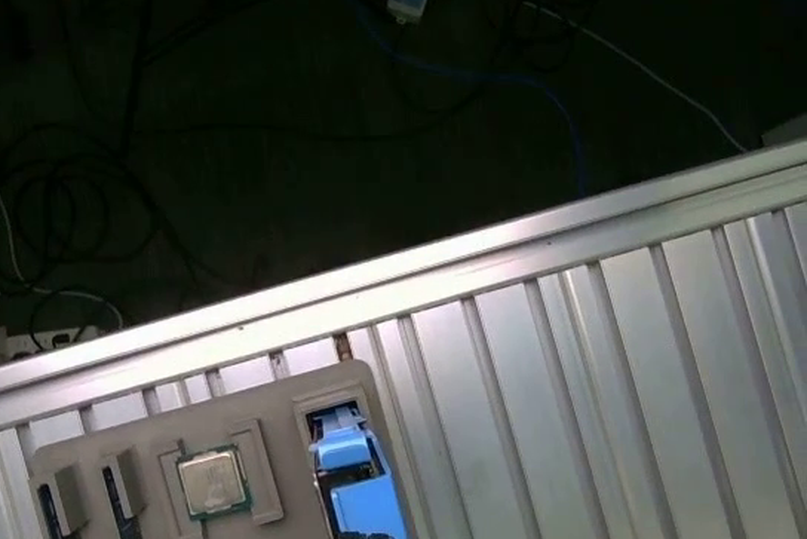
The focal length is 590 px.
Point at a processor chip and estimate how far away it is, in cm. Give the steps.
Position in the image: (211, 474)
Endpoints: (205, 451), (221, 513)
Size in pixels = √((221 - 205)² + (513 - 451)²) = 64 px
Physical size ≈ 3.6 cm
Distance = focal length · physical size / size in pixels = 590 · 3.6 / 64 = 33.2 cm
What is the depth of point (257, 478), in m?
0.336
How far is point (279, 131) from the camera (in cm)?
118.1
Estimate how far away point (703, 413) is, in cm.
35.3
